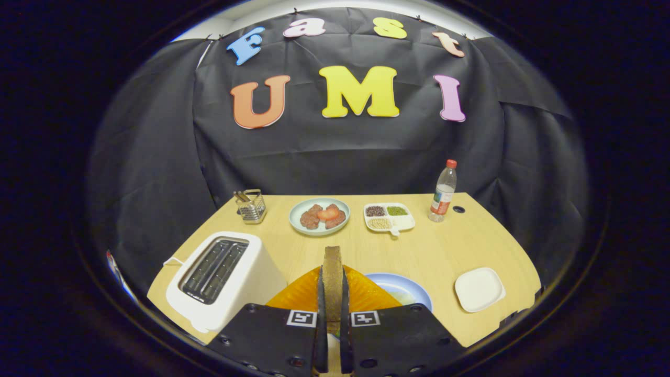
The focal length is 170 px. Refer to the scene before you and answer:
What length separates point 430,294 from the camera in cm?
25.3

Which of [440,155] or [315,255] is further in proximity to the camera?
[440,155]

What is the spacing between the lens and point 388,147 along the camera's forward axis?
2.415 ft

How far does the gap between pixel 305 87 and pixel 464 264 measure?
37.87 inches

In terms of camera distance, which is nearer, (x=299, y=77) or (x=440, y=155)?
(x=299, y=77)

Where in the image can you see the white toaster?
(222,280)

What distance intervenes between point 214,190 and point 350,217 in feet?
2.67

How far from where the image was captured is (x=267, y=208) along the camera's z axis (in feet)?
2.07

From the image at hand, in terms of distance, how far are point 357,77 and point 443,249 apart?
2.756 feet

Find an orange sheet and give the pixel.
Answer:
[296,299]

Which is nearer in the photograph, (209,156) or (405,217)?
(405,217)

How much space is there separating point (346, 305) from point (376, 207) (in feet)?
1.73

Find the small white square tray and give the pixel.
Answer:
[478,289]

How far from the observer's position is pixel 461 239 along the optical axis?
0.39 metres

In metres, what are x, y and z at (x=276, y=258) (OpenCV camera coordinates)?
(-0.165, 0.195, 0.382)

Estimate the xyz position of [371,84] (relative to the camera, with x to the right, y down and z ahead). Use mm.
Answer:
(147, -574, 605)

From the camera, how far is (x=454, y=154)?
720 mm

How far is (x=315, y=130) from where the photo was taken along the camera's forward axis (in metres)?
0.71

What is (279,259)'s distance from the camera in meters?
0.38

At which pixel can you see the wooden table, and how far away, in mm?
[470,241], 377 mm

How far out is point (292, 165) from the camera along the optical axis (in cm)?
77.9

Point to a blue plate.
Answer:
(416, 294)

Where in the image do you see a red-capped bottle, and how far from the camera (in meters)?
[443,191], 0.457 meters
